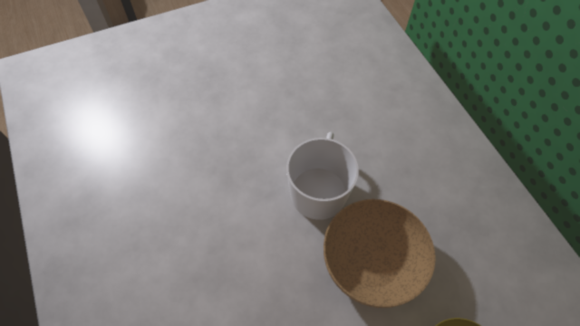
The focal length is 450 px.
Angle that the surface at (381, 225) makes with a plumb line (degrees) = 54
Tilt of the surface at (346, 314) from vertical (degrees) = 90
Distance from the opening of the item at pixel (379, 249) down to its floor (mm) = 46
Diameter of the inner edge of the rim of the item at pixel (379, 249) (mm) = 141
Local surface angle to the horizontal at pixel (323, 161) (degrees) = 85
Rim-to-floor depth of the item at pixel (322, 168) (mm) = 74
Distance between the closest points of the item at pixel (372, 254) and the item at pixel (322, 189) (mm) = 8
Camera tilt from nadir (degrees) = 30
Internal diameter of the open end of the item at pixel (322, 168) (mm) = 92
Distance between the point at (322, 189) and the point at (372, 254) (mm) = 120
